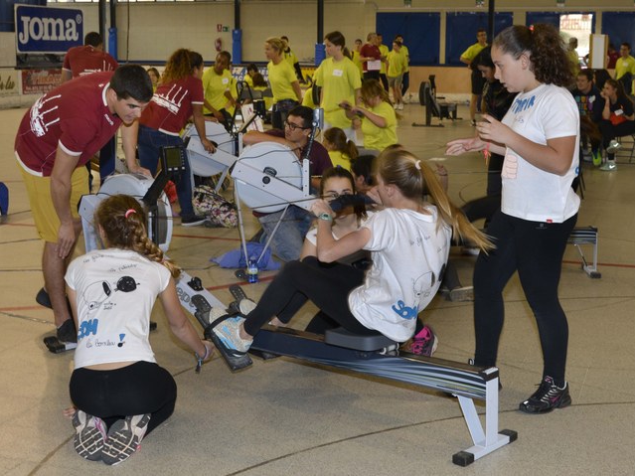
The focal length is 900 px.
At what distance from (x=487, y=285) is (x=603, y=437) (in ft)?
2.52

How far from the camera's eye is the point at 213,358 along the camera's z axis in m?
4.57

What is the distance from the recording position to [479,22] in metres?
26.8

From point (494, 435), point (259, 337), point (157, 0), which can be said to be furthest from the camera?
point (157, 0)

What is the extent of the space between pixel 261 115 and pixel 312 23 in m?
22.4

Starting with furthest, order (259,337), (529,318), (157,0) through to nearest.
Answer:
(157,0) → (529,318) → (259,337)

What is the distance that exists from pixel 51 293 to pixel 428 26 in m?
23.9

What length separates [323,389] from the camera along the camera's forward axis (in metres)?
4.19

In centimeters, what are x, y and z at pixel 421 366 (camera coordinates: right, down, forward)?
(41, 51, 355)

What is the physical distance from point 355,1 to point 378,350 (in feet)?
88.7

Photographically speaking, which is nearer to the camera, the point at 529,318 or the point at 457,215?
the point at 457,215

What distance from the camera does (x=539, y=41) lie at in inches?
141

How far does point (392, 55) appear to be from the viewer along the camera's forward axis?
883 inches

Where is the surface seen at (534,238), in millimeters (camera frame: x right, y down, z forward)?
(879, 4, 3654)

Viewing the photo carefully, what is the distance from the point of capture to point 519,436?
11.9 feet

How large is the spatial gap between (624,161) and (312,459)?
34.3 ft

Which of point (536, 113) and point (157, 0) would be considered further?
point (157, 0)

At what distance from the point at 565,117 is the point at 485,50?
3.58 m

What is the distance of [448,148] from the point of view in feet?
12.3

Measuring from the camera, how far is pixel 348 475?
10.8 feet

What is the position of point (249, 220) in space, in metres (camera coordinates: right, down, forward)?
(-0.62, -0.16, 8.26)

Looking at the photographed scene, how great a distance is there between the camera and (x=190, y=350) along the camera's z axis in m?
4.67

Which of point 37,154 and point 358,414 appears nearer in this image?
point 358,414
